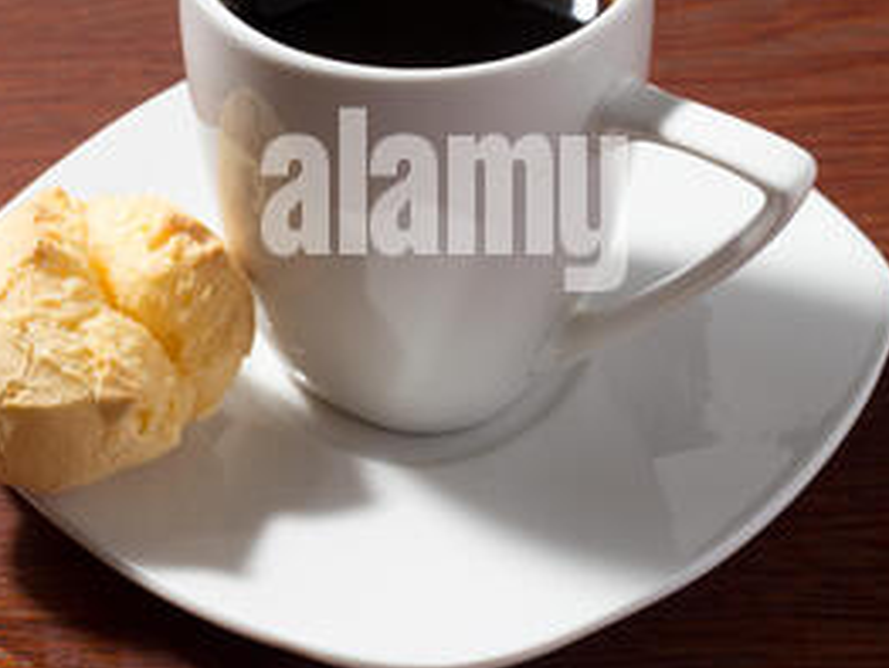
true length of the cup handle @ x=717, y=150 (inches) = 1.9
the cup handle @ x=717, y=150 measured width (inches) = 1.2
the white saucer @ x=514, y=479 physical width (inches) = 5.1
3D distance between the cup rim @ x=408, y=72 and the white saucer @ x=514, y=479 (inches) = 2.9
